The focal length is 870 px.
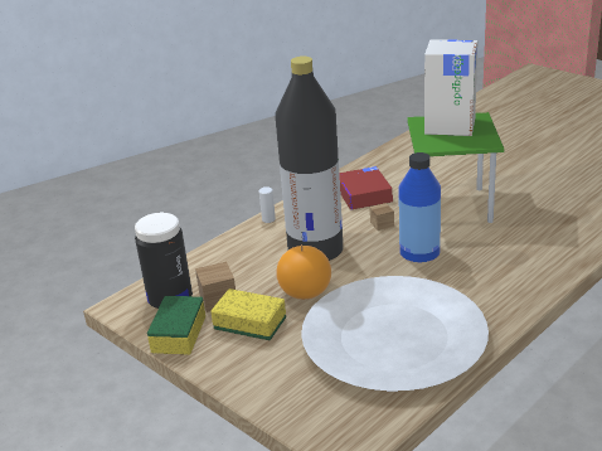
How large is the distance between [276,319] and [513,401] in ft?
4.213

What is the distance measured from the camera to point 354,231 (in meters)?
1.410

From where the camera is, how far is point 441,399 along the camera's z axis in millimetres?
1057

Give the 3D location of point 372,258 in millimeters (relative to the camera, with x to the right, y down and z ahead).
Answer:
(109, 51, 1336)

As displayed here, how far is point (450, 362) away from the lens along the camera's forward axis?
109.9 cm

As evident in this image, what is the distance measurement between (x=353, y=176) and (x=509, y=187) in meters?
0.269

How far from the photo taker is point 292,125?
1222mm

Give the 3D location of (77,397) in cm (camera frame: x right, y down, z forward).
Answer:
(-62.1, 47.7, 241.9)

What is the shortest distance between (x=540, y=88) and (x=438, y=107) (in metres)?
0.590

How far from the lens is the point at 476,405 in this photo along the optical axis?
2278 mm

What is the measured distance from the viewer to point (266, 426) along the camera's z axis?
3.414ft

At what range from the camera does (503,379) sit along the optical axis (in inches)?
92.66

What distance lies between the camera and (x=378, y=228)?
1.404 metres

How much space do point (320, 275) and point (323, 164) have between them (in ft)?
0.530

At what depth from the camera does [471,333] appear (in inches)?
45.02

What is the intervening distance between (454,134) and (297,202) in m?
0.282

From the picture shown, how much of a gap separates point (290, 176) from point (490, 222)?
13.86 inches

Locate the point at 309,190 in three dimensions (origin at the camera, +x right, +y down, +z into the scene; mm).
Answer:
(12, -51, 1272)
